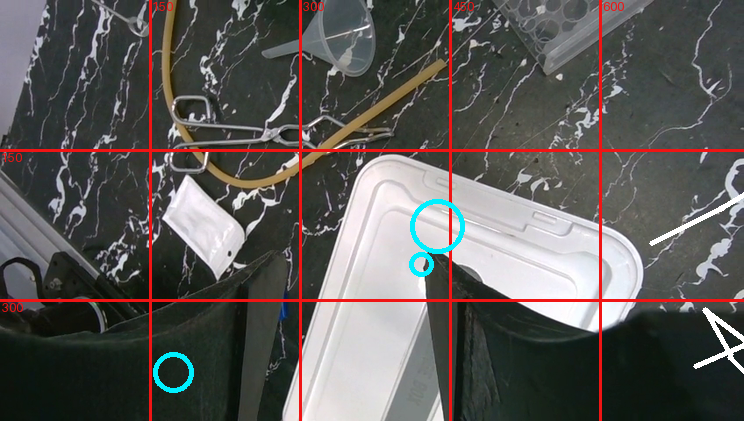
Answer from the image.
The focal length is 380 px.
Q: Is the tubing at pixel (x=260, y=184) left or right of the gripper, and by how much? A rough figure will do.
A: 9 centimeters left
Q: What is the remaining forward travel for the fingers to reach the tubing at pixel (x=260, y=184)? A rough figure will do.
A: 17 centimeters
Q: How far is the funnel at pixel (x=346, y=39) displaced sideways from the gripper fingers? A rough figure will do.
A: 1 centimeter left
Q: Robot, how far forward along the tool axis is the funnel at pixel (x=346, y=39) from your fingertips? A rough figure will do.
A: 23 centimeters
